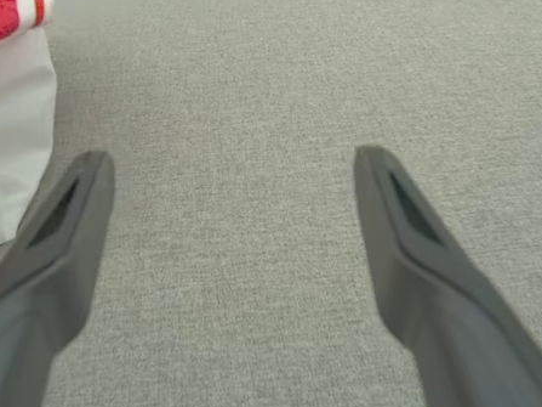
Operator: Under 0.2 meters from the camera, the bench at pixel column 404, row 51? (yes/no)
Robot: no
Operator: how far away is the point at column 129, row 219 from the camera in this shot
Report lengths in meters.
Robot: The camera is 0.256 meters from the point at column 129, row 219.
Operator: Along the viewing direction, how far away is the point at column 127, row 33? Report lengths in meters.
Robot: Approximately 0.393 meters.
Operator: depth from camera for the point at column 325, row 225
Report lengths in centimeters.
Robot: 25.6 centimeters from the camera.
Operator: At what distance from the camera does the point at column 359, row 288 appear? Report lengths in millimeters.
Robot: 234 millimeters from the camera.
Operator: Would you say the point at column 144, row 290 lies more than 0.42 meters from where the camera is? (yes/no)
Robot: no
